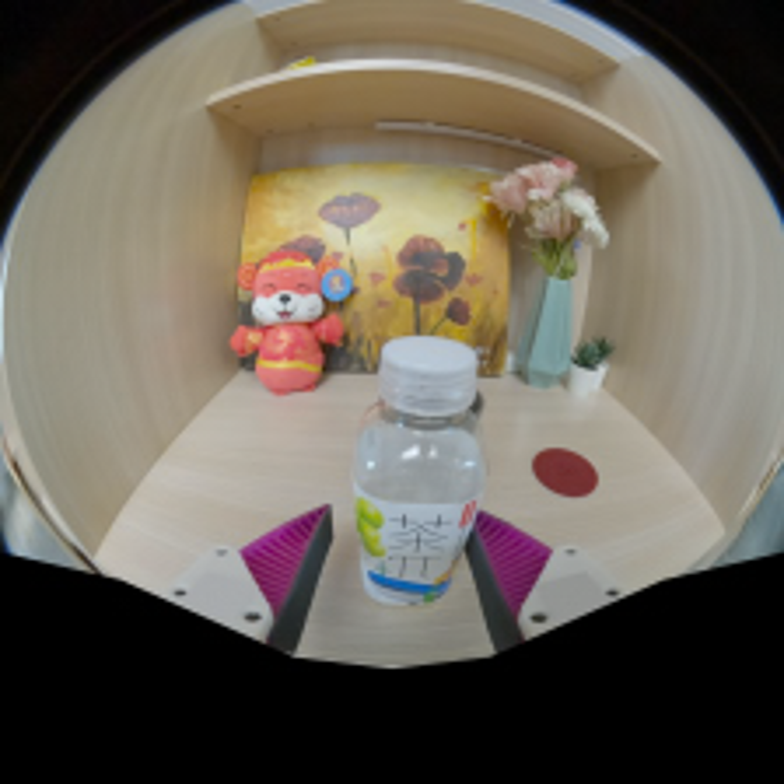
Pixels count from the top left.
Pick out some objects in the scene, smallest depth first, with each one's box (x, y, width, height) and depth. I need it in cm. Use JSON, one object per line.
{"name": "red round coaster", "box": [532, 448, 66, 49], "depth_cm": 31.6}
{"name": "pink flower bouquet", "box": [486, 158, 123, 122], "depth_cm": 37.8}
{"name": "red plush toy", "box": [231, 248, 112, 148], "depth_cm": 40.6}
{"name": "teal vase", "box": [518, 276, 56, 112], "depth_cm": 48.2}
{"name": "small potted plant", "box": [567, 336, 49, 60], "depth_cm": 48.2}
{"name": "yellow flower painting", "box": [242, 164, 269, 210], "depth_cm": 48.7}

